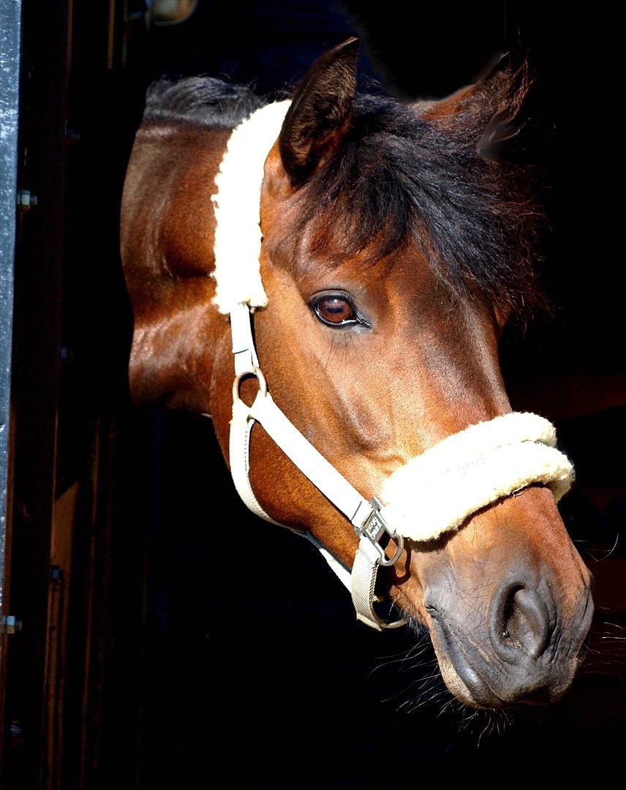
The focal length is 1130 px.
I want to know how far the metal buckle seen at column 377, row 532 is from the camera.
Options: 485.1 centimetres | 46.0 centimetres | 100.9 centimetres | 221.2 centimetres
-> 100.9 centimetres
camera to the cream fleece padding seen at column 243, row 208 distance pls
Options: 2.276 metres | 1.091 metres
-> 1.091 metres
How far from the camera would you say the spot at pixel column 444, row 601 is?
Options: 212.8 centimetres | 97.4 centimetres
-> 97.4 centimetres
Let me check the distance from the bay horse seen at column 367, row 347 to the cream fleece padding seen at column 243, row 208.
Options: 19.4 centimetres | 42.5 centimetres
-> 19.4 centimetres
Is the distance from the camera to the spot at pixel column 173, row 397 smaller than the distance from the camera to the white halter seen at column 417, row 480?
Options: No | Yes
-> No
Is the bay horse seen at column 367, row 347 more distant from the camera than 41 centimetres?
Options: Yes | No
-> Yes
